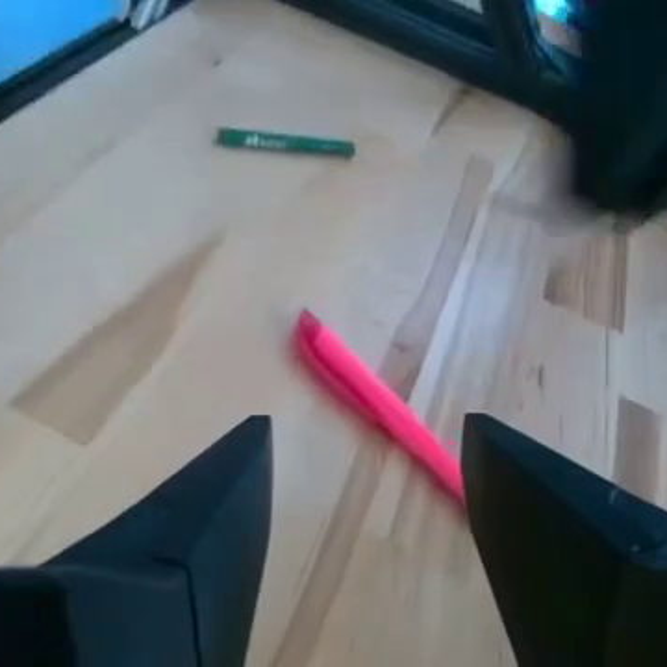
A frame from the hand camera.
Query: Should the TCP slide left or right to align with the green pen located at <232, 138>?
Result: The green pen located at <232, 138>? left.
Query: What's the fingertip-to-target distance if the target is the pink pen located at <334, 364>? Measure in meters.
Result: It measures 0.126 m.
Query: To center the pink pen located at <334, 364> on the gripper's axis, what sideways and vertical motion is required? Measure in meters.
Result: Move 0.002 m to the left and 0.037 m down.
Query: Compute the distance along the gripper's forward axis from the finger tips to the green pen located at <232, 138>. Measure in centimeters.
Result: Still 23.5 cm.
